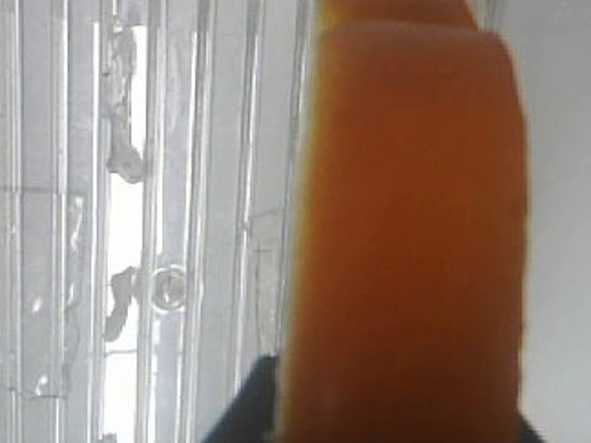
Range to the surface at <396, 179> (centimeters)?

Somewhere near 7.6 centimeters.

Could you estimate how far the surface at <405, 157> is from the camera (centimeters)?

Roughly 7.6 centimeters from the viewpoint.

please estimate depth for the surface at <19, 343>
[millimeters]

Somewhere near 236 millimeters.

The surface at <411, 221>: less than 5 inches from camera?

yes

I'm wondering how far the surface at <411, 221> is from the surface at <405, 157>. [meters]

roughly 0.005 meters

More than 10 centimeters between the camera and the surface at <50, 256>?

yes

